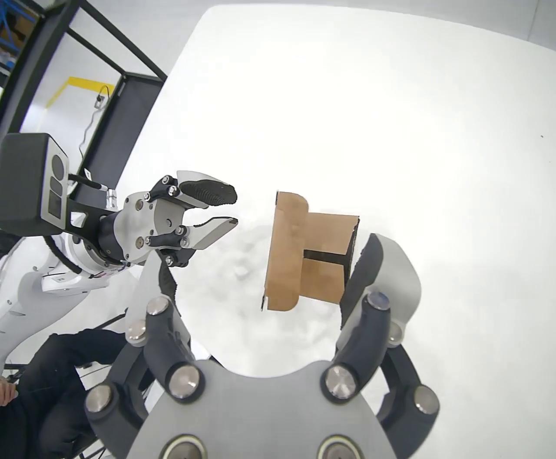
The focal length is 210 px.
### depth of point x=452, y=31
The camera is 252 millimeters from point x=452, y=31.

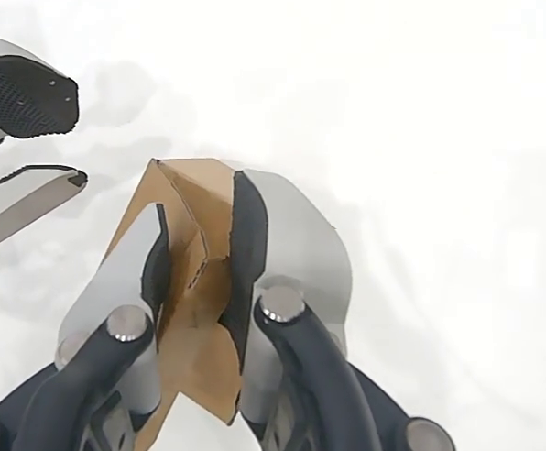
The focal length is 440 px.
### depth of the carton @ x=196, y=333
The camera is 123 millimeters from the carton @ x=196, y=333.

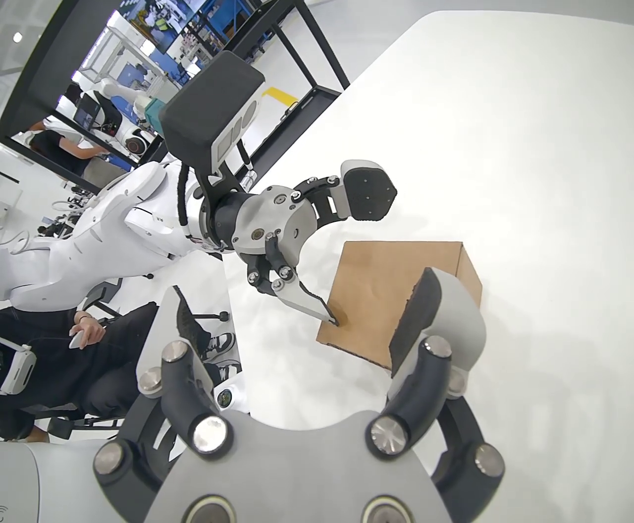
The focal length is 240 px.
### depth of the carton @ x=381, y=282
The camera is 166 millimeters from the carton @ x=381, y=282.

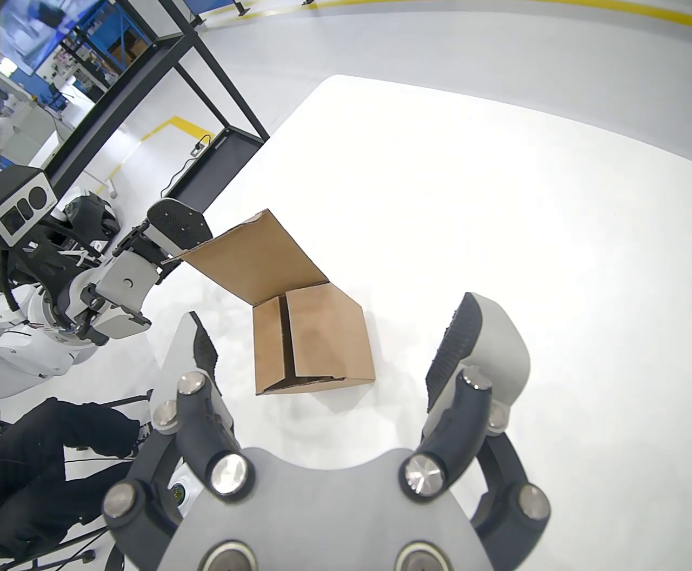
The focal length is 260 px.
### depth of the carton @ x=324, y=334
The camera is 207 millimeters from the carton @ x=324, y=334.

